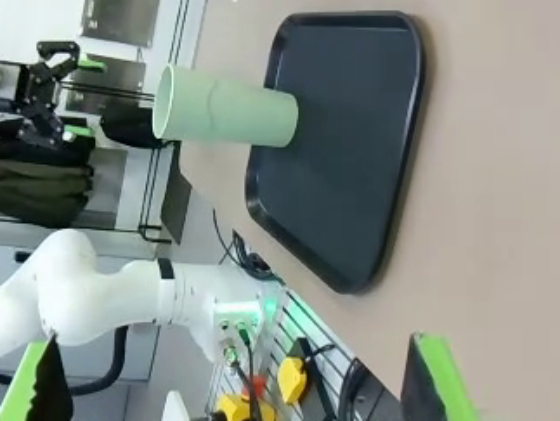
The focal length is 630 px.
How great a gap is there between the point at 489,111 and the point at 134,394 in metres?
4.869

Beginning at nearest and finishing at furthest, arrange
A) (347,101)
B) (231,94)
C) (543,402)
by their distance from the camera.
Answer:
1. (543,402)
2. (347,101)
3. (231,94)

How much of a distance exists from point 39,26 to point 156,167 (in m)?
1.360

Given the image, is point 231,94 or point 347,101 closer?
point 347,101

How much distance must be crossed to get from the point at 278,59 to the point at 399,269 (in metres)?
0.381

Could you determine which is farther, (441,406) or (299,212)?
(299,212)

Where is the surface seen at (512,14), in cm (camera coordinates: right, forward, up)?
(17.2, 42.2, 14.0)

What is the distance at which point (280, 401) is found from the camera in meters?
1.014

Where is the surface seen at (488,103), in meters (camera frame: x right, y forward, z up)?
(0.155, 0.443, 0.078)

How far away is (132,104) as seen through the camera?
4.278m

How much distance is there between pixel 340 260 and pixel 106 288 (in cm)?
50.0

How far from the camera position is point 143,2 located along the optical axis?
13.527 feet

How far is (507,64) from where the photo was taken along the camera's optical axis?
428 millimetres

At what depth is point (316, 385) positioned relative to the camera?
2.970 ft

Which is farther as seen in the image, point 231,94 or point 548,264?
point 231,94

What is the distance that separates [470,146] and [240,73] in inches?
21.60

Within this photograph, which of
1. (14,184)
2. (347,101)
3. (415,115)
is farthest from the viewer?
(14,184)

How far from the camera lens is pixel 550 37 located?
1.271 ft

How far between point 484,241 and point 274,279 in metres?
0.658

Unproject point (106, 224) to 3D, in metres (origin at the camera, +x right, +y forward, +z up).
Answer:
(-1.301, 4.596, -0.110)

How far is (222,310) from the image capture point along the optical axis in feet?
3.495

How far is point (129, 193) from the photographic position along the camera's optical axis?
459.5cm

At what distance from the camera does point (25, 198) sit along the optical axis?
157.45 inches
